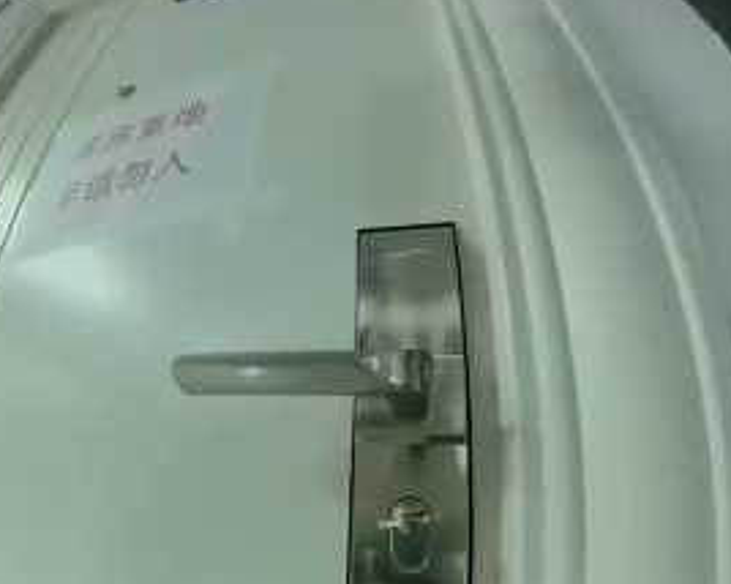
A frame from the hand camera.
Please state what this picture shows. The picture shows a closed pale door with a metal lever handle on a lock plate and a paper sign bearing Chinese characters.
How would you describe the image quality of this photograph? The image is somewhat soft and has a greenish tint.
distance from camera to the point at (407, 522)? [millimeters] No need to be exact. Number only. 194
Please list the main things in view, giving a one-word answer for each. Door, handle, lock, sign, frame
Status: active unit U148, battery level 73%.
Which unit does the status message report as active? The active unit is U148.
